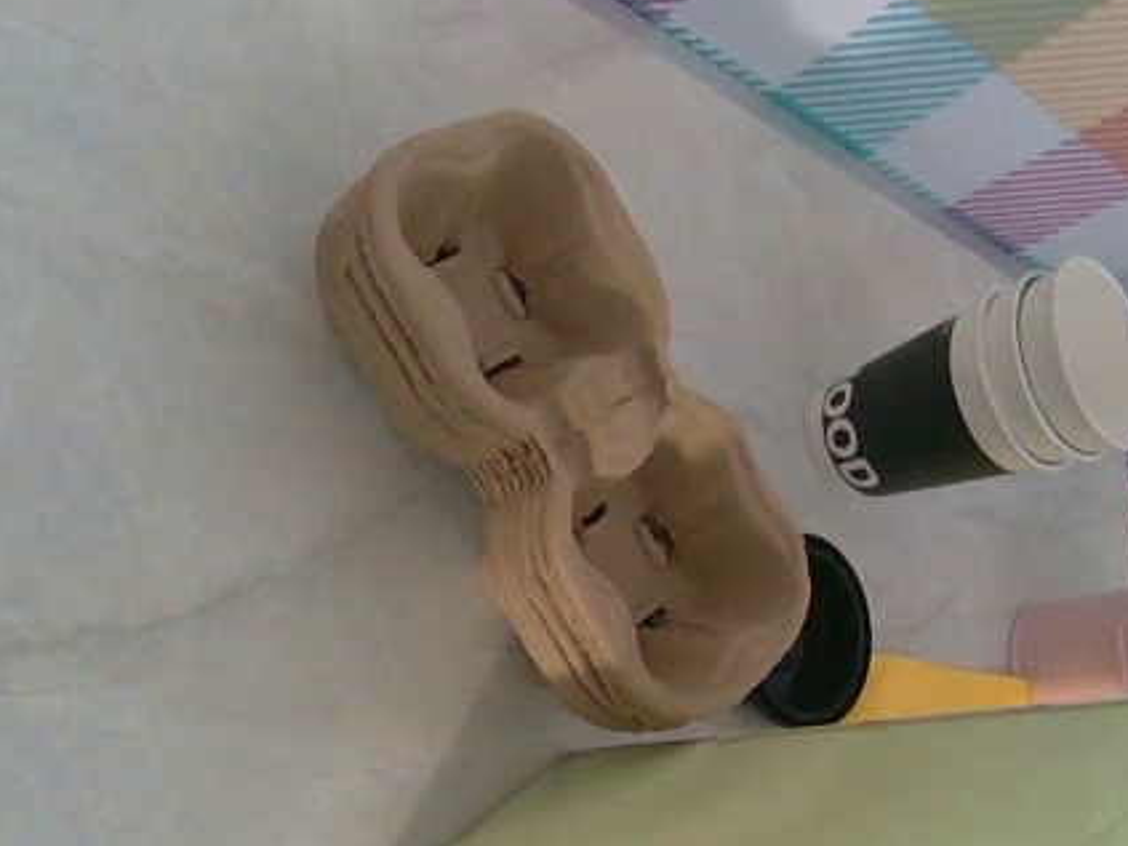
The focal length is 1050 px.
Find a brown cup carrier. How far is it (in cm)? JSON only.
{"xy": [486, 268], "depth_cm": 38.5}
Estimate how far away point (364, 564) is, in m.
0.375
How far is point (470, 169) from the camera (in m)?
0.343
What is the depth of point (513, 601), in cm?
35.1
